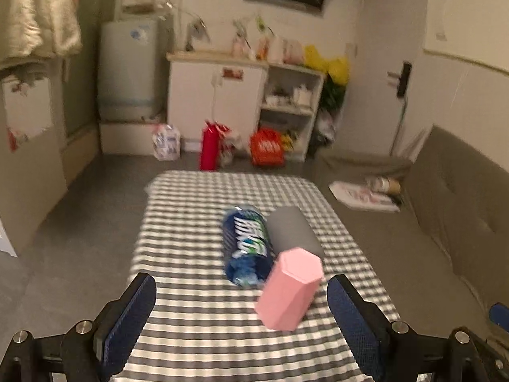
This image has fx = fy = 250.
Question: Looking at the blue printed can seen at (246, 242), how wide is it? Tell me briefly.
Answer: roughly 63 mm

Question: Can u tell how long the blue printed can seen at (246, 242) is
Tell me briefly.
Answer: Best guess, 120 mm.

